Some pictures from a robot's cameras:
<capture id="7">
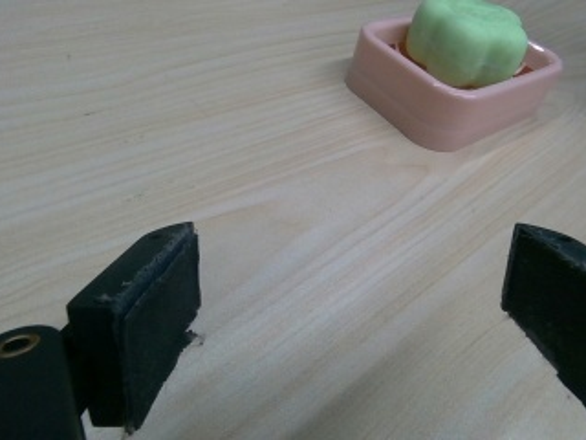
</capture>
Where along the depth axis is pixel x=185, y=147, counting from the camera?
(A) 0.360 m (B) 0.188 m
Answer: B
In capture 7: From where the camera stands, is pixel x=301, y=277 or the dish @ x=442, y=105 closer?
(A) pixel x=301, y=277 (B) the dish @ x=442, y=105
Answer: A
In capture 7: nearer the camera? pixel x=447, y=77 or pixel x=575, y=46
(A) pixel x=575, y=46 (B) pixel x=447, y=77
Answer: B
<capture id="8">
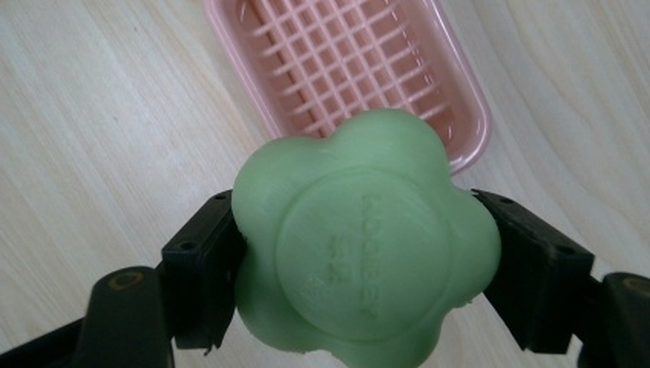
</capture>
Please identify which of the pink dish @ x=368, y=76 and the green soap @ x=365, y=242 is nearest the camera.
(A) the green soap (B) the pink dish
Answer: A
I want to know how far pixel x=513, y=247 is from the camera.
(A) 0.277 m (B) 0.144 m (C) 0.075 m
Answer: C
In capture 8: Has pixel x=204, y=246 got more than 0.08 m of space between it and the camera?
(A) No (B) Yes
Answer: A
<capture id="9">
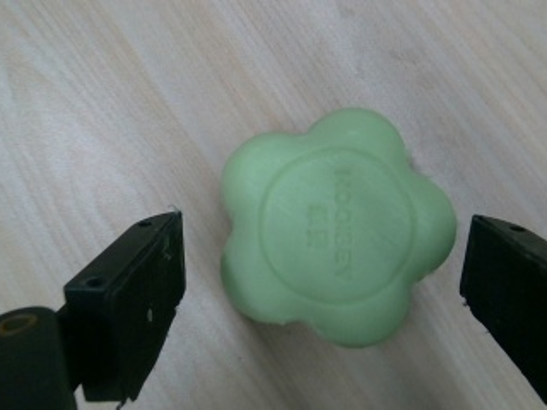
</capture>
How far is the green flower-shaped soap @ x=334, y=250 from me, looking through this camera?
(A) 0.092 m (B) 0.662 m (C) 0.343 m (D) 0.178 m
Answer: A
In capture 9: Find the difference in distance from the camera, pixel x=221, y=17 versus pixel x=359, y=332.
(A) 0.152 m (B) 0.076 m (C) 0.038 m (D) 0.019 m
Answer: C
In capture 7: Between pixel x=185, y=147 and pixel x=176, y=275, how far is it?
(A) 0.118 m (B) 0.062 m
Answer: A
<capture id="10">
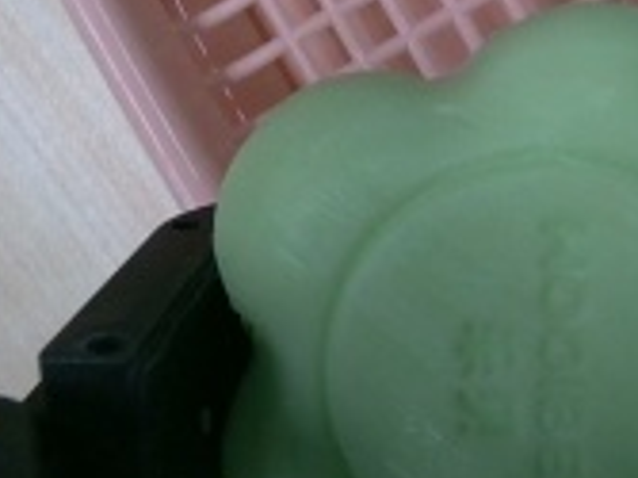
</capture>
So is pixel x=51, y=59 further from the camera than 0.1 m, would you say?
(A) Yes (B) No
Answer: A
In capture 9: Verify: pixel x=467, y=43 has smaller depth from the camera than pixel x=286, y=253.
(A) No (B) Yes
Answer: A
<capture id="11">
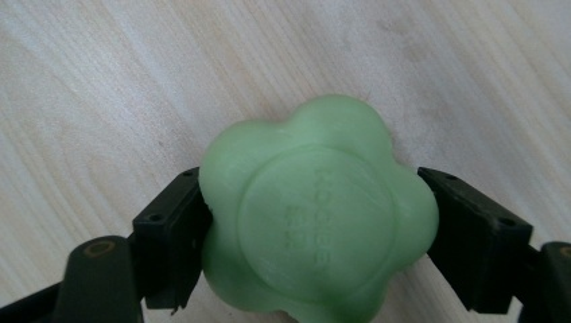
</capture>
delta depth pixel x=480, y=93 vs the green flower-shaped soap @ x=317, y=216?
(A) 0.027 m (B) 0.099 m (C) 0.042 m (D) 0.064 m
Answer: C
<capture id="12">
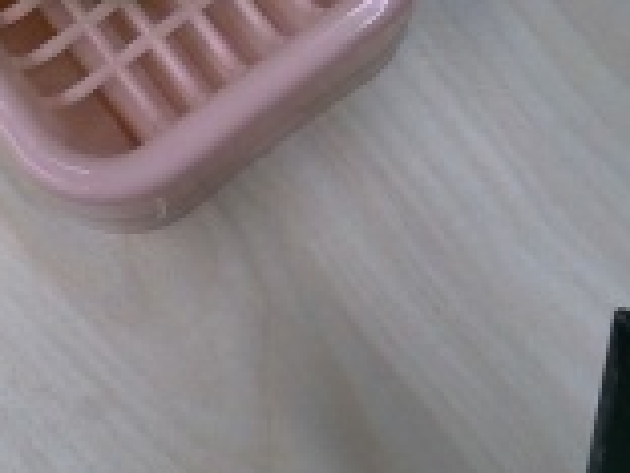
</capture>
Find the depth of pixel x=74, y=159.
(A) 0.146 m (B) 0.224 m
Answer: A
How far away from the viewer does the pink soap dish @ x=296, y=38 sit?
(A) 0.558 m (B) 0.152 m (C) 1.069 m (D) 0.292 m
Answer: B
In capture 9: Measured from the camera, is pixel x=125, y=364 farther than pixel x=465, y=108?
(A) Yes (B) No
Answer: B
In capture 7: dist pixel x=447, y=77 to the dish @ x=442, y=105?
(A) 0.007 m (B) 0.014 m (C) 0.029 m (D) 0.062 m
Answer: C
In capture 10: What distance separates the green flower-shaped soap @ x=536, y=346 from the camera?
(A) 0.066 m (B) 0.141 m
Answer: A
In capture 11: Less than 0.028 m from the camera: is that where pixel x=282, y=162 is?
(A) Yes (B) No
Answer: B
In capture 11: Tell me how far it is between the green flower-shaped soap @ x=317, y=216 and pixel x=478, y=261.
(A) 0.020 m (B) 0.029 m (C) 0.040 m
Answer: C
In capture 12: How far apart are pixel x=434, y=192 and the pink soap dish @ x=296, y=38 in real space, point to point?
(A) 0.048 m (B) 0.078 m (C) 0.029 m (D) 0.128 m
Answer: A
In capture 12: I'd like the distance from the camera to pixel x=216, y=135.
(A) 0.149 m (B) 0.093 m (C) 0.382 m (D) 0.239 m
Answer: A
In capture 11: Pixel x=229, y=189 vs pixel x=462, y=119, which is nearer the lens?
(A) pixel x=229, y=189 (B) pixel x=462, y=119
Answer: A
